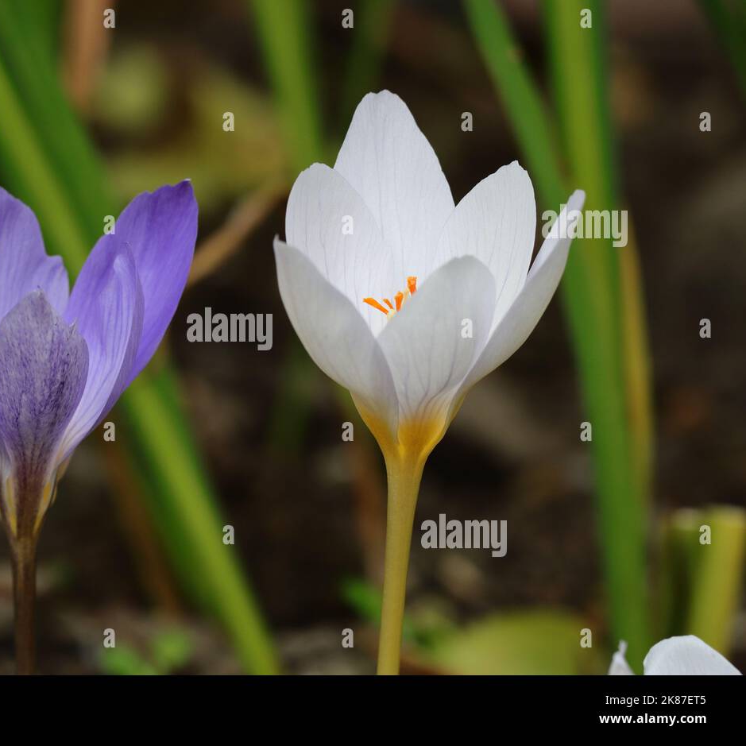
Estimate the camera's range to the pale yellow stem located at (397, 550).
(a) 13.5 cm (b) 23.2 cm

b

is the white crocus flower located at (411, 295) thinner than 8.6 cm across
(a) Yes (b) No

a

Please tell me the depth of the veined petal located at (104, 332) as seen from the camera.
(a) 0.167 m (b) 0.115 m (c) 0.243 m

c

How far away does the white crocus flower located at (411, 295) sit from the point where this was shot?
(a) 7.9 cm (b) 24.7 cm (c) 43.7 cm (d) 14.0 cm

b

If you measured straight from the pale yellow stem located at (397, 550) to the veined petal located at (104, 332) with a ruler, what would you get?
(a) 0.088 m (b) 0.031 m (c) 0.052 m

c

